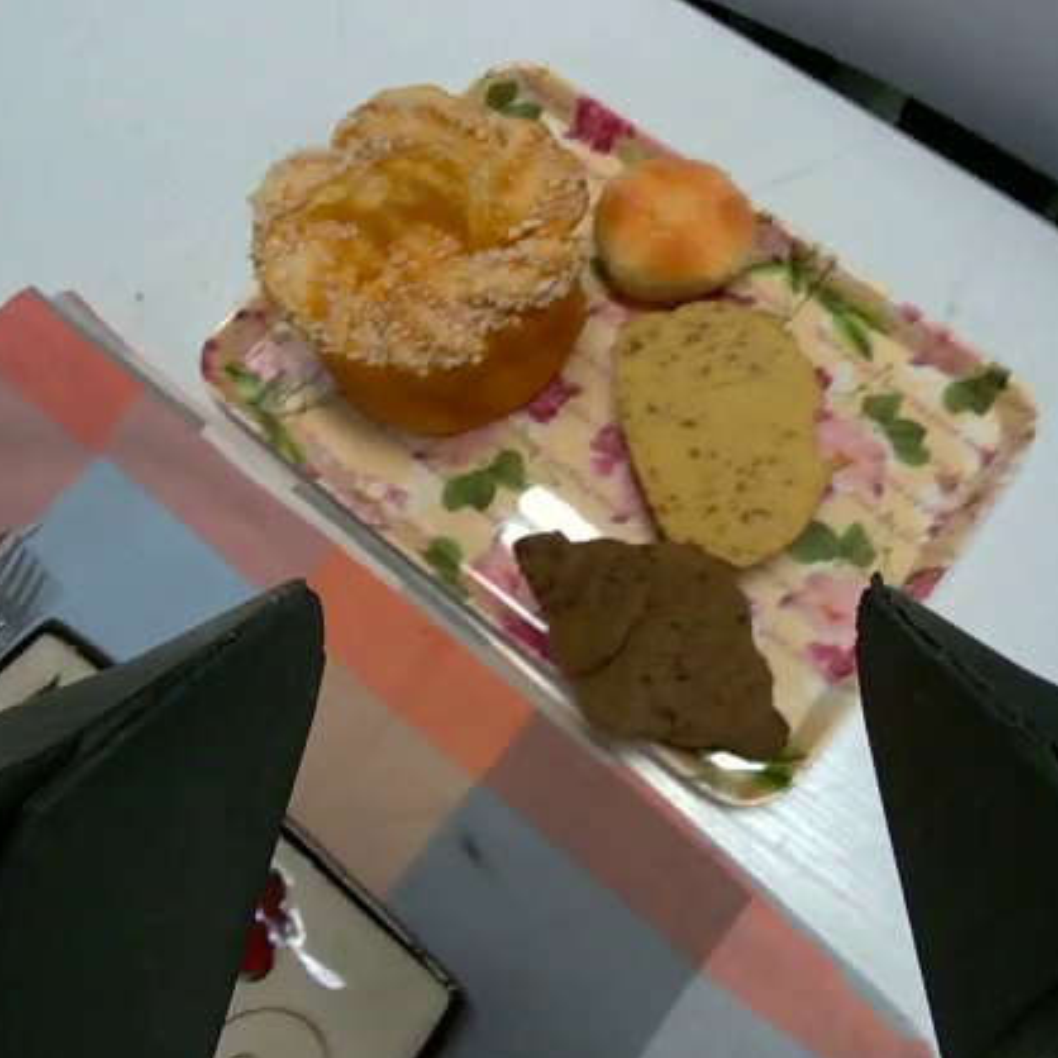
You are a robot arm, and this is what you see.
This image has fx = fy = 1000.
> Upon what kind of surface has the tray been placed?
A white tabletop
> how long is the flat tan slice at x=720, y=421 actually, not in the image
4.4 inches
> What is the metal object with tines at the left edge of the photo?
It is a fork, only part of which is visible.
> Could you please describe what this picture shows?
The picture shows several bread-like items on a floral tray, beside a checkered cloth, with two dark gripper fingers in the foreground.
